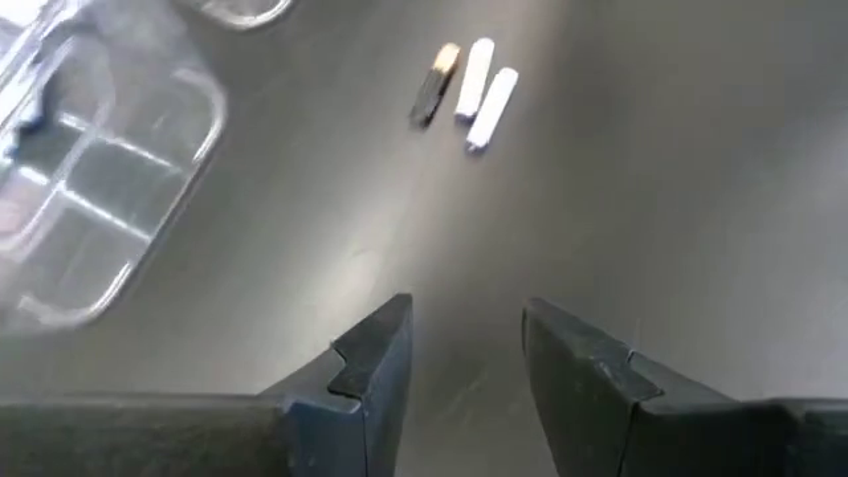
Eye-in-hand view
distance from fingertips to the copper-tipped battery at 431,93	5.8 in
the white battery at 505,80 vertical misalignment, end effector frame	2.3 in up
L/R of the white battery at 505,80 w.r.t. gripper	right
camera range to the white battery at 505,80	8.7 in
